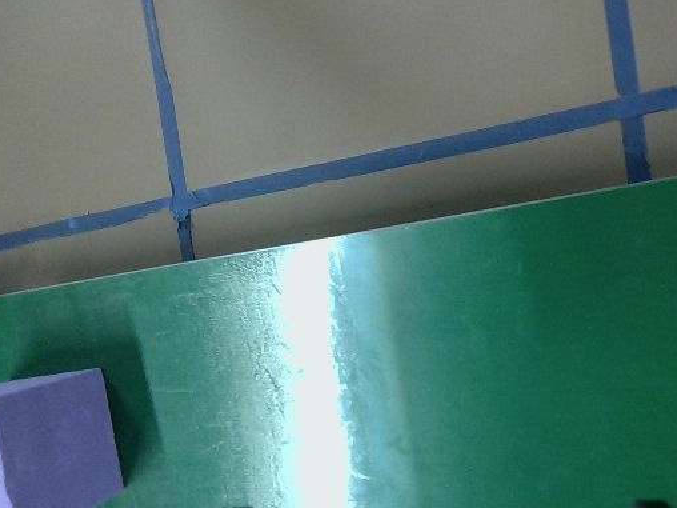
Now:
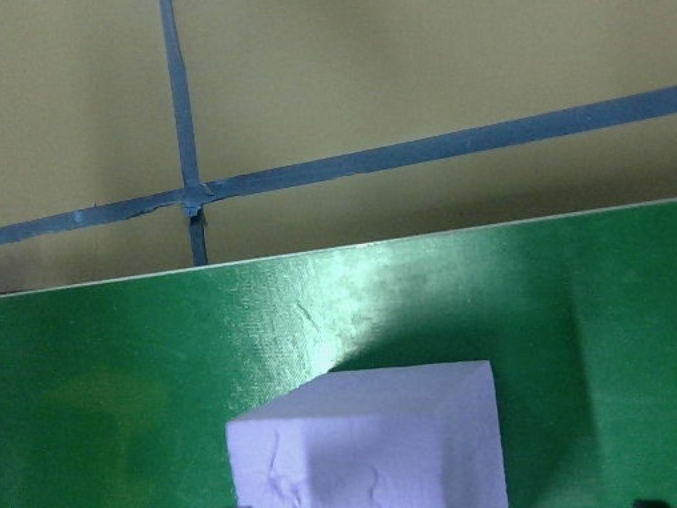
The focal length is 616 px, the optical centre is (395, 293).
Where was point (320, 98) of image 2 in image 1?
[293, 116]
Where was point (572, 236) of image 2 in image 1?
[503, 226]
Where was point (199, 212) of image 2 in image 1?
[187, 217]
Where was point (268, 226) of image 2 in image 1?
[249, 227]
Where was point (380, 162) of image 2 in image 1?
[346, 170]
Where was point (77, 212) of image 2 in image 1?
[71, 220]
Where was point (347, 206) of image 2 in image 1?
[318, 208]
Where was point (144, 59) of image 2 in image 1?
[133, 82]
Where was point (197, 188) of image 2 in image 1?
[185, 196]
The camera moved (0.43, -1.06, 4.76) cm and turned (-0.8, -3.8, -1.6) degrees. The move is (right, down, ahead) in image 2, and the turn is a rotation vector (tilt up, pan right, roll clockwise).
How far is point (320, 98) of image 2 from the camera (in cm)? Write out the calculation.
Same point in image 1: (293, 116)
Lens distortion: small
Without the rotation = (293, 116) rotated by (0.8, 3.8, 1.6) degrees = (339, 106)
Shift in x = 339 - 320 = 19 px
Pixels from centre = 339 - 395 = -56 px
Depth = (focal length · move right - pixels from centre · move ahead) / shift = (616 · 0.43 - (-56) · 4.76) / 19 = (264.88 - (-266.56)) / 19 = 531.44 / 19 = 28.0 cm
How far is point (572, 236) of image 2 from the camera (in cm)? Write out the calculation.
Same point in image 1: (503, 226)
Lens distortion: small
Without the rotation = (503, 226) rotated by (0.8, 3.8, 1.6) degrees = (548, 220)
Shift in x = 548 - 572 = -24 px
Pixels from centre = 548 - 395 = 153 px
Depth = (focal length · move right - pixels from centre · move ahead) / shift = (616 · 0.43 - 153 · 4.76) / (-24) = (264.88 - 728.28) / (-24) = -463.4 / (-24) = 19.3 cm
